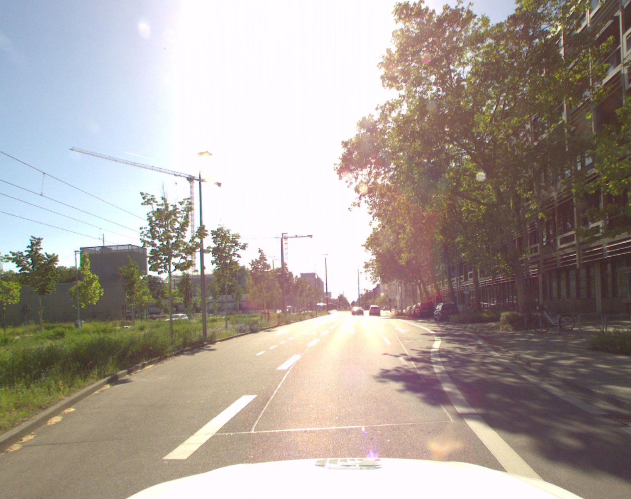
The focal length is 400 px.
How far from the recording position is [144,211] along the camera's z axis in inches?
591

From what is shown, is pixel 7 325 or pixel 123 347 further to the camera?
pixel 7 325

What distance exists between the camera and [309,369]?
31.5 feet

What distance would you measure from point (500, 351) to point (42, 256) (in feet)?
81.7

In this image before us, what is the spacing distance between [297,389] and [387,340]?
991cm

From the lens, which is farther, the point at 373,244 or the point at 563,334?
the point at 373,244

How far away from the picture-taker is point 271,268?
1286 inches

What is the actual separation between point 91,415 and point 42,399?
1106mm

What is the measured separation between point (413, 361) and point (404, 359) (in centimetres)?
25

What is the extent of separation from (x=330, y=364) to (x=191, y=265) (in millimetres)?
8093

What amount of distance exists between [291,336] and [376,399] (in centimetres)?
1397

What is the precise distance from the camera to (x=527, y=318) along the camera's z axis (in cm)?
1996

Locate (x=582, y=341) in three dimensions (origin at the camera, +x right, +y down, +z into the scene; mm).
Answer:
(8929, 2982, 12602)

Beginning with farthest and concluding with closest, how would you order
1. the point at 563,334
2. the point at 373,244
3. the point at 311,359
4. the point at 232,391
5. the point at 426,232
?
1. the point at 373,244
2. the point at 426,232
3. the point at 563,334
4. the point at 311,359
5. the point at 232,391

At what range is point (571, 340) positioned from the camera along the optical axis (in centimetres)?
1283

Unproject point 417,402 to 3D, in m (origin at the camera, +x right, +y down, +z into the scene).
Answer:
(1.57, 2.31, 5.87)

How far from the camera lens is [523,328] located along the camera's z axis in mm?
19095

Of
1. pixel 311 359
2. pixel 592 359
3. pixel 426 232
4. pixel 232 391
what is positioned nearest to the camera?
pixel 232 391

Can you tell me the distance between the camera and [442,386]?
23.3 feet

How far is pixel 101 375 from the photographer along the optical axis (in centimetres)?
901

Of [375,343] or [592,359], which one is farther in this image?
[375,343]

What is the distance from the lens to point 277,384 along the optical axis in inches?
308

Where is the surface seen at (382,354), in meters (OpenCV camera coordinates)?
(2.10, 3.20, 12.11)
